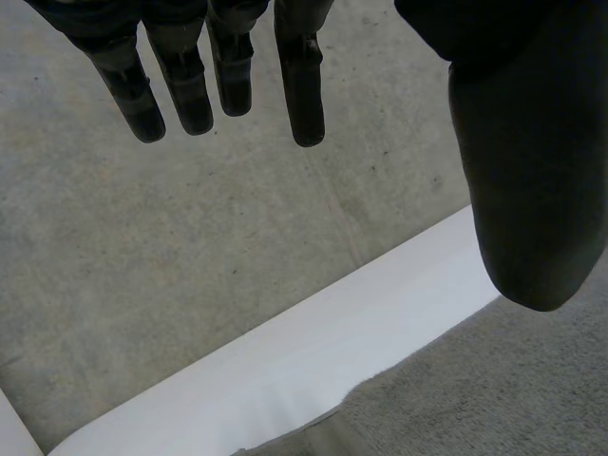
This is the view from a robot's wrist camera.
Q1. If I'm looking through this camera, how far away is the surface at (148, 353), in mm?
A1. around 589mm

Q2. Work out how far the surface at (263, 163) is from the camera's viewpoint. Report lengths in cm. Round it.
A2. around 65cm

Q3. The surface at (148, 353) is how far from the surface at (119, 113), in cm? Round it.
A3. around 38cm

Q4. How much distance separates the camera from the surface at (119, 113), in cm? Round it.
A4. around 56cm

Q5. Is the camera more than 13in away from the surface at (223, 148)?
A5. yes

